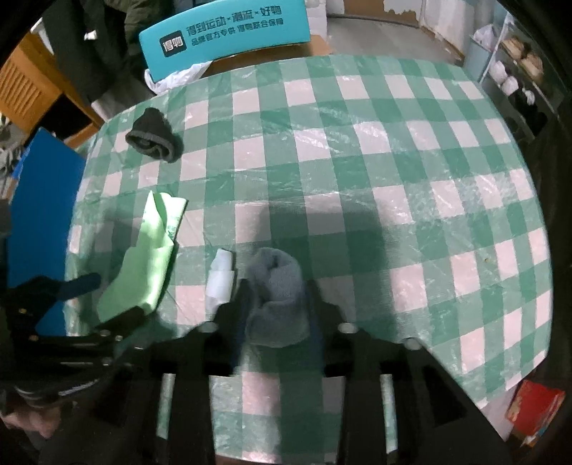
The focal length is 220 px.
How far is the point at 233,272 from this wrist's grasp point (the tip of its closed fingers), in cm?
5.1

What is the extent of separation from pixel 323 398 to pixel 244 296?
0.339ft

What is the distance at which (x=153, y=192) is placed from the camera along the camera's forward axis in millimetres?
205

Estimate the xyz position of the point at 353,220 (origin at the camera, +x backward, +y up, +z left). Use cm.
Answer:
(-17.0, 0.9, -6.1)

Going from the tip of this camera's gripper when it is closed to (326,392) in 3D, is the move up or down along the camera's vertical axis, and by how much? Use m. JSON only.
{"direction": "down", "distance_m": 0.080}

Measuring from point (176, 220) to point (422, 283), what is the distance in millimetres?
221

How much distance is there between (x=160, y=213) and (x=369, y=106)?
0.240 meters

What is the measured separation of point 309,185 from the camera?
184mm

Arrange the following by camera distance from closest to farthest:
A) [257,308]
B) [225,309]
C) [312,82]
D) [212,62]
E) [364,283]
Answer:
[225,309]
[257,308]
[364,283]
[312,82]
[212,62]

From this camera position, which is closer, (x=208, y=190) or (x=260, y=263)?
(x=260, y=263)

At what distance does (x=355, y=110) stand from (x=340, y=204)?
106 mm

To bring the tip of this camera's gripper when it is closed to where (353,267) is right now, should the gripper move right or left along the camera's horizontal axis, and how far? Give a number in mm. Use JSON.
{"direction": "right", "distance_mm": 57}

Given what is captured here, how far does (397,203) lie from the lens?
0.166 m

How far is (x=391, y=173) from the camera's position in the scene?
0.566 ft

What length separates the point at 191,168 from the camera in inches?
8.15

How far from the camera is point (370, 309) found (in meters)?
0.146

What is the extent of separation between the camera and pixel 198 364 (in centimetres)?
6.0

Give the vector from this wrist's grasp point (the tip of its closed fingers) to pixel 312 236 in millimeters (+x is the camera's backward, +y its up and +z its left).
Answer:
(-43, 32, -27)

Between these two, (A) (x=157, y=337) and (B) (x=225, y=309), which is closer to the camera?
(B) (x=225, y=309)

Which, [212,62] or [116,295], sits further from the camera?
[212,62]

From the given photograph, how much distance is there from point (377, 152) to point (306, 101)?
0.090 meters

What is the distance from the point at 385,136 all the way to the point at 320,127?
64 mm

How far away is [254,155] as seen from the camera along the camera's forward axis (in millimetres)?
200

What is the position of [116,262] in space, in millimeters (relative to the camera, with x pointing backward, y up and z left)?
(-187, -33, 170)

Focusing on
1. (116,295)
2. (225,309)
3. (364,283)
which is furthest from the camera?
(116,295)

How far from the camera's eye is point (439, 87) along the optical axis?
0.172m

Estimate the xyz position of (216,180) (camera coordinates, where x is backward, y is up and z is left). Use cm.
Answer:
(-20.0, 4.8, 5.7)
